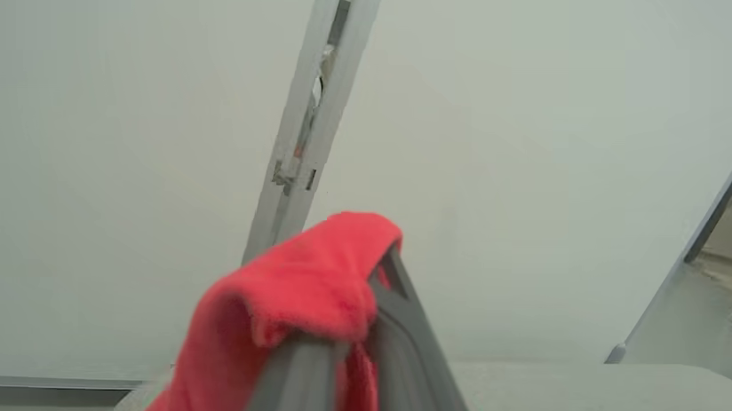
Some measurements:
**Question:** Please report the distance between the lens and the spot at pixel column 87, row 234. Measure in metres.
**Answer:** 0.578 metres

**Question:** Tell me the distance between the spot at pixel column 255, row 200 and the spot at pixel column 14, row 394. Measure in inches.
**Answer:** 18.6 inches

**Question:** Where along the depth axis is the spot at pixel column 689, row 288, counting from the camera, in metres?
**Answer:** 2.933 metres

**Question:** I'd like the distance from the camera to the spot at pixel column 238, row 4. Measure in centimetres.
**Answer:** 52.8 centimetres

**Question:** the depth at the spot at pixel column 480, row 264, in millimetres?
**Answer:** 857 millimetres

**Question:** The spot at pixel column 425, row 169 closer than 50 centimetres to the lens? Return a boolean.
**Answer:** false

